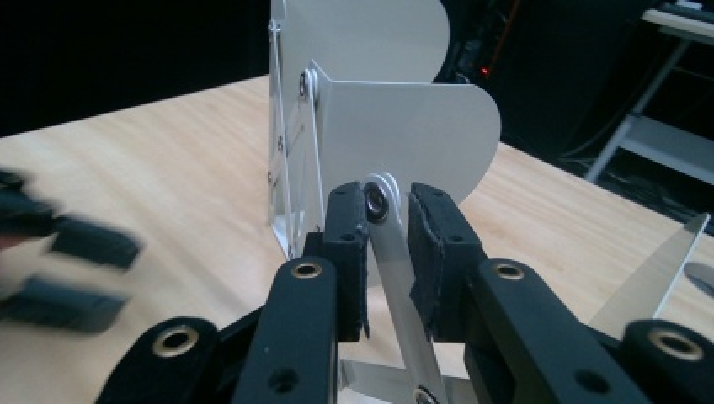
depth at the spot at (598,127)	157 centimeters
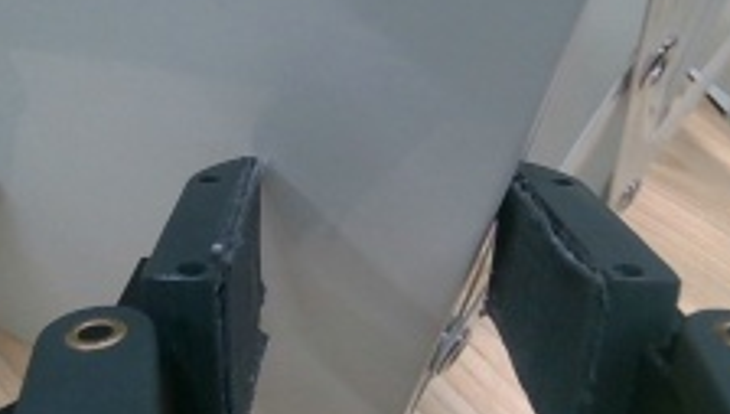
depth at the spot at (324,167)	9 centimeters
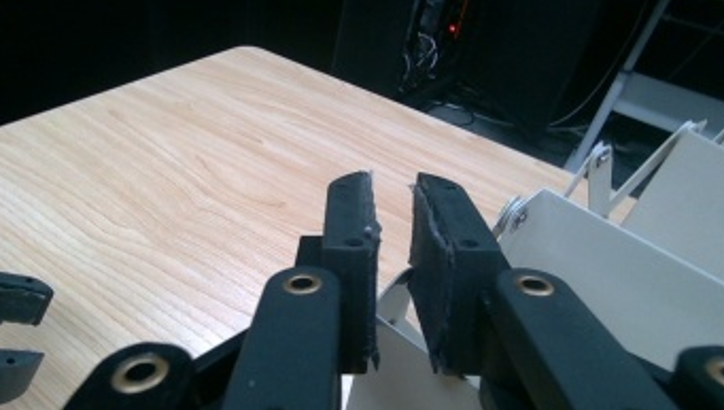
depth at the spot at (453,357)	8 centimeters
